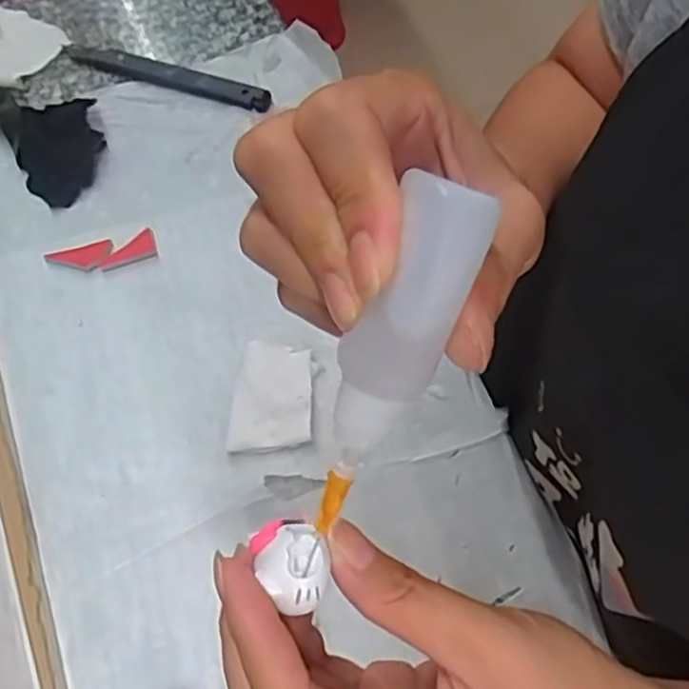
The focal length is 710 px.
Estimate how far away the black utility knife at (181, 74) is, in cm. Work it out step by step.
Edges: (65, 50), (271, 102)
Real span parallel to the image plane ≈ 13.6 cm
Span in pixels = √((271 − 65)² + (102 − 50)²) = 212 px
Distance from the camera = focal length × real span / span in pixels = 710 × 13.6 / 212 = 45.5 cm
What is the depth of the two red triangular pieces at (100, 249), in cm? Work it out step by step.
Edges: (47, 262), (154, 234)
Real span parallel to the image plane ≈ 6.3 cm
Span in pixels = √((154 − 47)² + (262 − 234)²) = 111 px
Distance from the camera = focal length × real span / span in pixels = 710 × 6.3 / 111 = 40.3 cm
